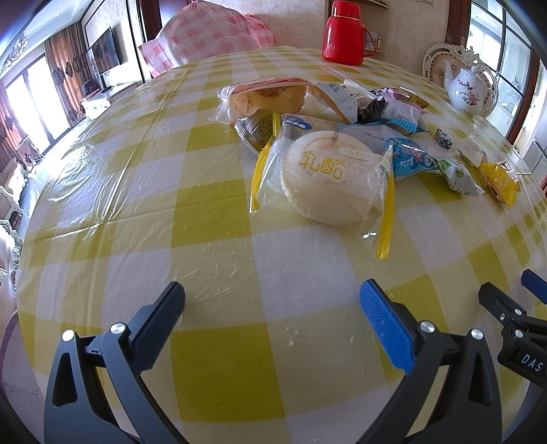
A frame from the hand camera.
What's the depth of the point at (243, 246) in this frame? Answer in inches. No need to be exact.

5 in

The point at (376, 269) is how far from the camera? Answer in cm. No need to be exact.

12 cm

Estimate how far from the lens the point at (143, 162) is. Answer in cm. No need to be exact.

19 cm

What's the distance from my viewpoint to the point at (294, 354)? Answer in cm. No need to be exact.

9 cm

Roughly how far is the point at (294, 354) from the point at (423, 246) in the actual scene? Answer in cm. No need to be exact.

12 cm

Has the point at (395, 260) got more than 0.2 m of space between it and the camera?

No

